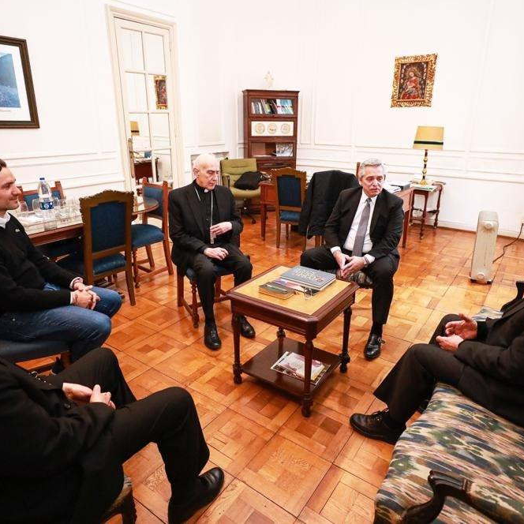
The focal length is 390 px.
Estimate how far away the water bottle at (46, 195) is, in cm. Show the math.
Opposite edges: (42, 177), (48, 218)
Actual span ≈ 33.0 cm
Span in pixels = sqrt((48 - 42)^2 + (218 - 177)^2) = 41 px
Distance from the camera = focal length * actual span / span in pixels = 390 * 33.0 / 41 = 313.9 cm
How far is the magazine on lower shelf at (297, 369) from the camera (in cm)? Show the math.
Opposite edges: (278, 359), (322, 375)
Actual span ≈ 25.7 cm
Span in pixels = sqrt((322 - 278)^2 + (375 - 359)^2) = 47 px
Distance from the camera = focal length * actual span / span in pixels = 390 * 25.7 / 47 = 213.3 cm
